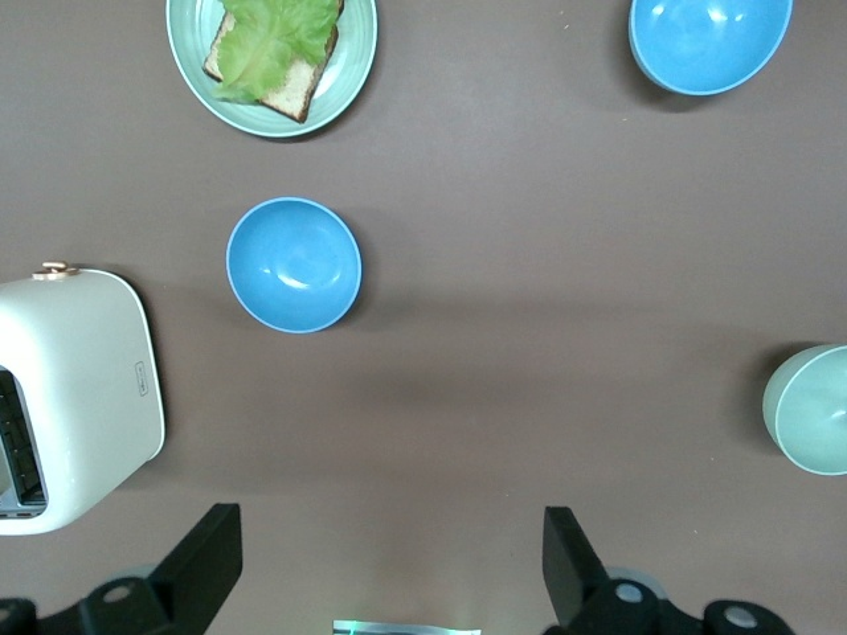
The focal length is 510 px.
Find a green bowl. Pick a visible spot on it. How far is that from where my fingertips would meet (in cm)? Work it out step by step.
Where the fingertips would meet: pixel (395, 516), depth ≈ 16.4 cm
Green bowl: pixel (810, 409), depth ≈ 56.0 cm
Ahead = object depth - fingertip depth = 56.0 - 16.4 = 39.6 cm
Right of the fingertips ≈ 43.3 cm
Down from the fingertips ≈ 3.3 cm
Total distance = sqrt(ahead^2 + right^2 + down^2) = sqrt(39.6^2 + 43.3^2 + 3.3^2) = 58.8 cm
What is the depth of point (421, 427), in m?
0.600
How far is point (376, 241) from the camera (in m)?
0.550
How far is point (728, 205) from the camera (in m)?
0.526
